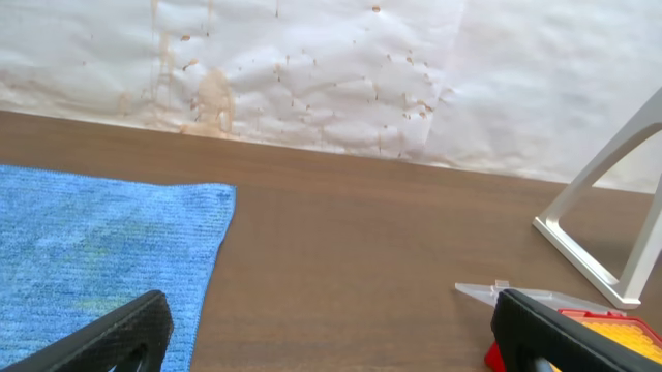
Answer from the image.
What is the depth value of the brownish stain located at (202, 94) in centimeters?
About 57 cm from the camera.

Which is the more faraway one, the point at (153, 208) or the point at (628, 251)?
That would be the point at (628, 251).

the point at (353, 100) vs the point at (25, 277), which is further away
The more distant is the point at (353, 100).

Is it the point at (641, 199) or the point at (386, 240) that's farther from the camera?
That would be the point at (641, 199).

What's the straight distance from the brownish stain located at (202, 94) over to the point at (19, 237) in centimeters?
The distance is about 34 cm.

